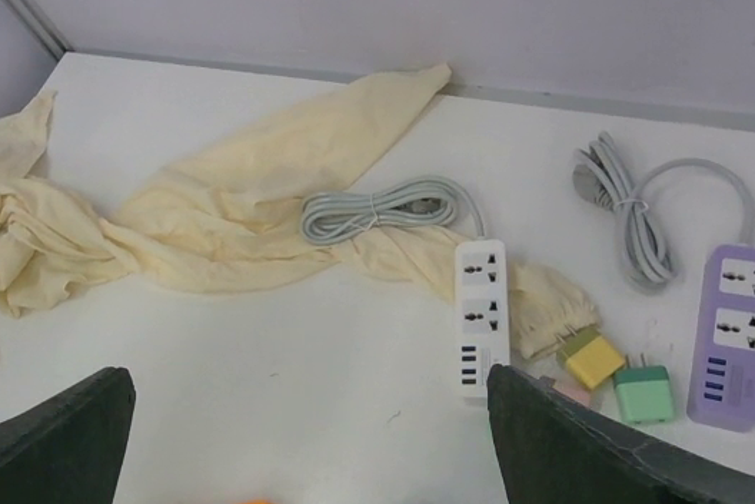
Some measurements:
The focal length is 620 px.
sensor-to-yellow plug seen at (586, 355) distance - 542mm
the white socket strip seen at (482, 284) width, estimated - 48mm
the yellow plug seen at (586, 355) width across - 45mm
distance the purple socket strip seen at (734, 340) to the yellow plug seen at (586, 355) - 114mm
